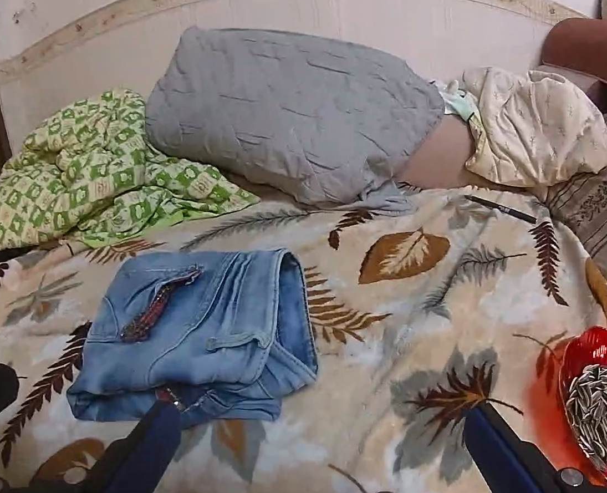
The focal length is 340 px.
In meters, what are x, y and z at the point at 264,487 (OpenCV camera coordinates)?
(-0.032, 0.178, 0.208)

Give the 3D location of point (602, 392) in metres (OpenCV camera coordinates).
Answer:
(0.311, 0.135, 0.225)

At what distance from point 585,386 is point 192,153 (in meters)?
0.714

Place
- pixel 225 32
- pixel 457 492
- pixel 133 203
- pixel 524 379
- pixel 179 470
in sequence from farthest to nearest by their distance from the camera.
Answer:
pixel 225 32
pixel 133 203
pixel 524 379
pixel 179 470
pixel 457 492

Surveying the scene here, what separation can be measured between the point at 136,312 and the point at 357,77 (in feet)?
1.789

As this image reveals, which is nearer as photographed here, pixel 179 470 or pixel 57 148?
pixel 179 470

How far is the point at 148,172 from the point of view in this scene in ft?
2.041

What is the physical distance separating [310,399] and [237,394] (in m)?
0.068

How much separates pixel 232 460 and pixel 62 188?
2.092 ft

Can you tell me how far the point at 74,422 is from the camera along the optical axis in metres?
0.248

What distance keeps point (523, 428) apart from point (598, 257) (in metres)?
0.369

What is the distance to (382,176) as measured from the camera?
611mm

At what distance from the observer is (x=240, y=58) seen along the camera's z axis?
0.636m

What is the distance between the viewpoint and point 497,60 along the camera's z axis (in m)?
0.788

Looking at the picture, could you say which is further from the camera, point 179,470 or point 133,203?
point 133,203

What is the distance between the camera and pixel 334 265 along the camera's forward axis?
1.500 feet

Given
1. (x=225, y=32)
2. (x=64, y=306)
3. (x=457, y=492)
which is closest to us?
(x=457, y=492)

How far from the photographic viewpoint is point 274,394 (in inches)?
10.19

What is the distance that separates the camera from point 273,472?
0.218 metres

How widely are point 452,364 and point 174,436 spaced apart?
0.288 m

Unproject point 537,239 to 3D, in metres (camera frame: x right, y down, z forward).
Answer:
(0.399, -0.027, 0.488)

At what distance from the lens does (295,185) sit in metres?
0.584

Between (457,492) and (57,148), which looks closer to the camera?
(457,492)
